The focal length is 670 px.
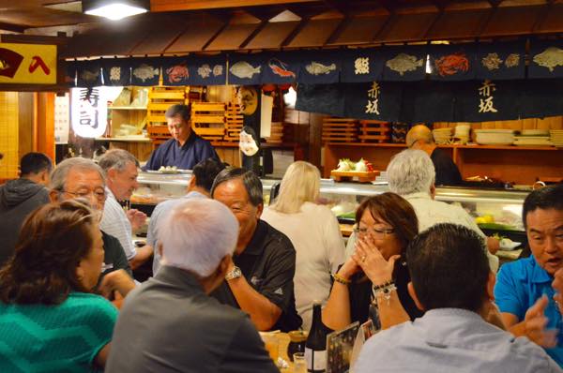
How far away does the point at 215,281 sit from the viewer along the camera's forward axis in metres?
2.06

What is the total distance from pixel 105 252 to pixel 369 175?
3.83 m

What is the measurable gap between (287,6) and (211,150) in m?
1.92

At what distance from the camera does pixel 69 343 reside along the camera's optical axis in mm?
2199

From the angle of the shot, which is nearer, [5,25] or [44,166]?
[44,166]

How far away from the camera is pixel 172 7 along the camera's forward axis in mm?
7617

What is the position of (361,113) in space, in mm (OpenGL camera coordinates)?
(861, 780, -7152)

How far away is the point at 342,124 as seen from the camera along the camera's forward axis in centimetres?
974

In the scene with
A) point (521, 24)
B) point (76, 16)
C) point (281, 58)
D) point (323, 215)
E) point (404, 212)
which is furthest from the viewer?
point (76, 16)

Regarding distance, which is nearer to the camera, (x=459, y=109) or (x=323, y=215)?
(x=323, y=215)

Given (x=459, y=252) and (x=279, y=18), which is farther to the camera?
(x=279, y=18)

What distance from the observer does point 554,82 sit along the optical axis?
614 cm

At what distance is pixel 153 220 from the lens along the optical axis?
4863mm

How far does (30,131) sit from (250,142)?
4.41 metres

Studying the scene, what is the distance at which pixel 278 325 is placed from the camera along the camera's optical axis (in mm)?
3396

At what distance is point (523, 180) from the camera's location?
353 inches

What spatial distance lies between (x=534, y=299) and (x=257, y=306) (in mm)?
1250

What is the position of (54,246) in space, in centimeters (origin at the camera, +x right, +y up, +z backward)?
(-77, -21, -226)

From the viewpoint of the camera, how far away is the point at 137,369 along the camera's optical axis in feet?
6.21

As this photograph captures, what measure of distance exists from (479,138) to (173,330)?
24.9 feet

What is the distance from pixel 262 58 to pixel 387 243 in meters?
4.48

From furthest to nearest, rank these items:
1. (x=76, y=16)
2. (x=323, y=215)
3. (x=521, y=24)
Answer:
(x=76, y=16), (x=521, y=24), (x=323, y=215)

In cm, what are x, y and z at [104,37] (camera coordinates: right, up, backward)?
(-229, 193, -862)
